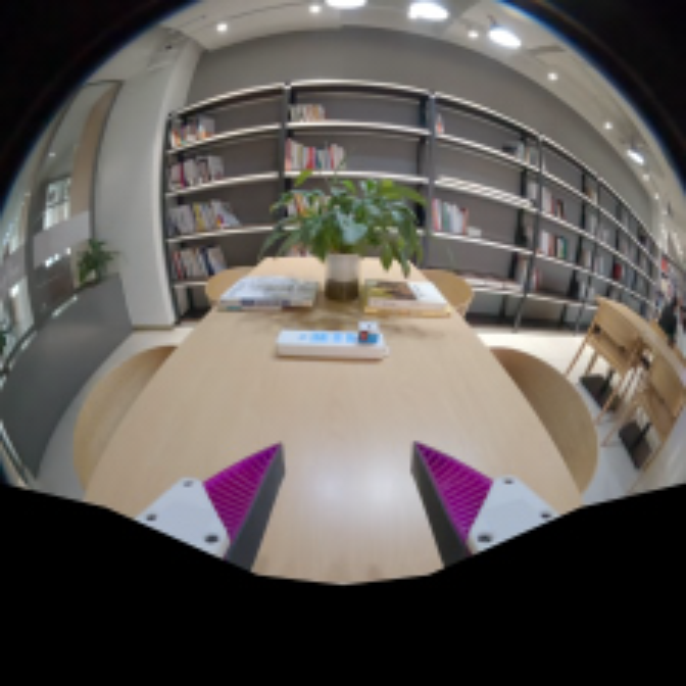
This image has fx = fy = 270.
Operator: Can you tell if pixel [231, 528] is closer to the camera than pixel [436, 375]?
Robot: Yes.
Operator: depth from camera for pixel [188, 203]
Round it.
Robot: 190 centimetres.
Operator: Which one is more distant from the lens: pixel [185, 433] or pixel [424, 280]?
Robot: Pixel [424, 280].
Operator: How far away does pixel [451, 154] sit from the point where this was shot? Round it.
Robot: 174 centimetres.
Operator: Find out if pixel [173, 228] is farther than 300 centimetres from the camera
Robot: No.
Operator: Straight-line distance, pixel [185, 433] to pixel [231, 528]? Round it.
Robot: 32 centimetres.
